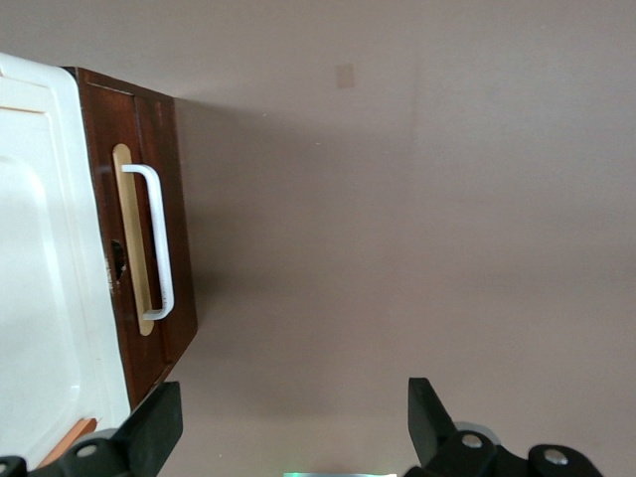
Next: the point at (420,291) or the point at (2,150), which is closer to the camera?

The point at (2,150)

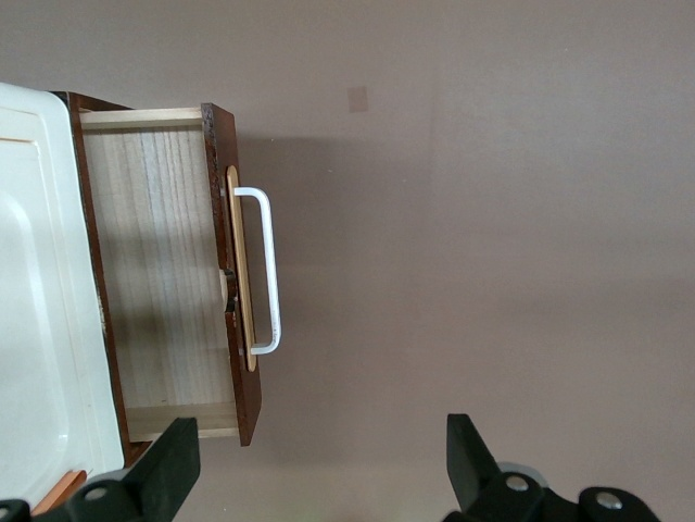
Next: the point at (552,290) or the point at (150,129), which is closer to the camera?

The point at (150,129)

